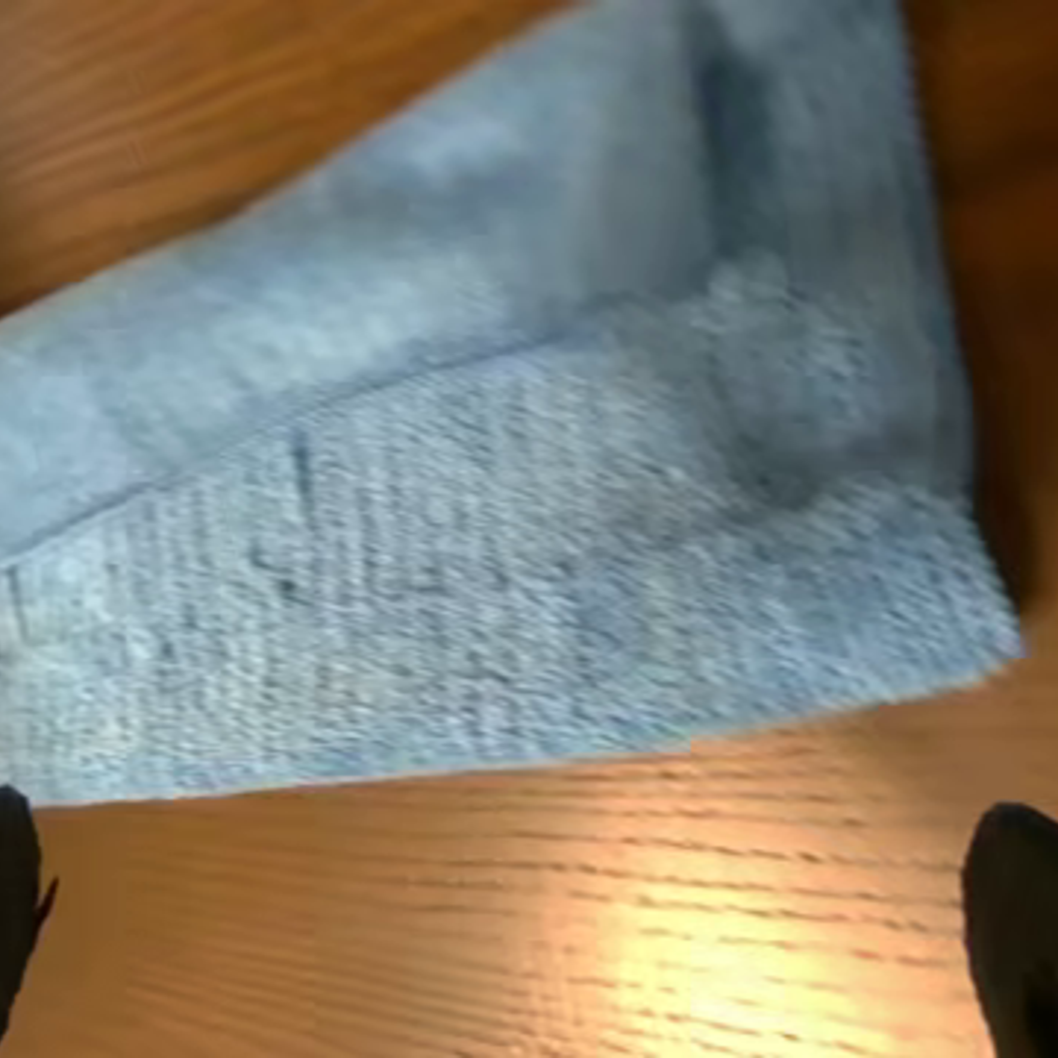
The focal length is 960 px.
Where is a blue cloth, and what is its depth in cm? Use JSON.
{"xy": [454, 480], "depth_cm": 18.3}
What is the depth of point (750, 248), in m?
0.150
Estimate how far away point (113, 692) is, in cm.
22.6
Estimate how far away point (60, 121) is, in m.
0.245
